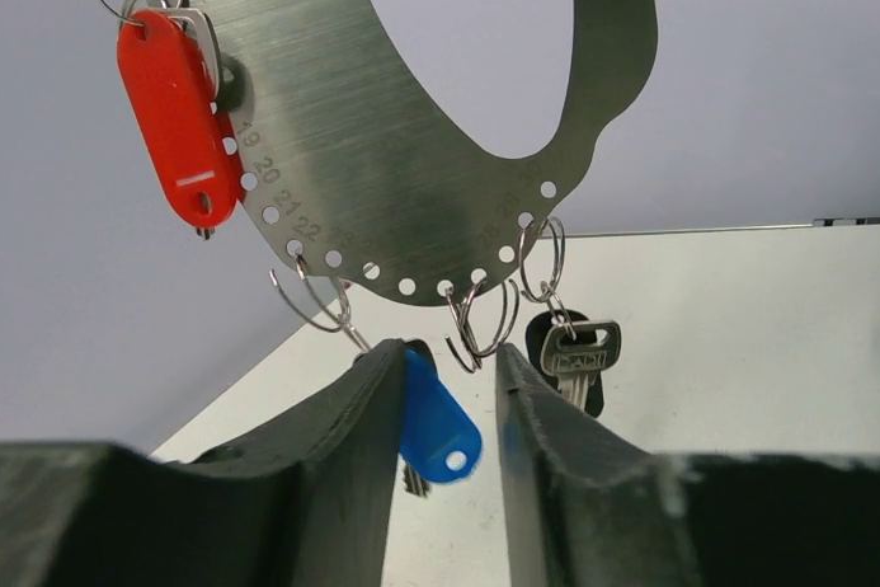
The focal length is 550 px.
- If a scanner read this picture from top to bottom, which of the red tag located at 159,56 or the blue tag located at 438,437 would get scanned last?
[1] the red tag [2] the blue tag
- [2] the blue tag
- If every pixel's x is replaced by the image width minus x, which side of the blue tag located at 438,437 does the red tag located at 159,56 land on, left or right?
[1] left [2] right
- [2] right
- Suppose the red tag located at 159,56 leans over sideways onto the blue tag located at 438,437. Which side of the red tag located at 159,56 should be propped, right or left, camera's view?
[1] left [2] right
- [2] right
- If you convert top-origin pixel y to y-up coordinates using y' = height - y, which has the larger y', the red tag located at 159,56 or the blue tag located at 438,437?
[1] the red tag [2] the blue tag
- [1] the red tag
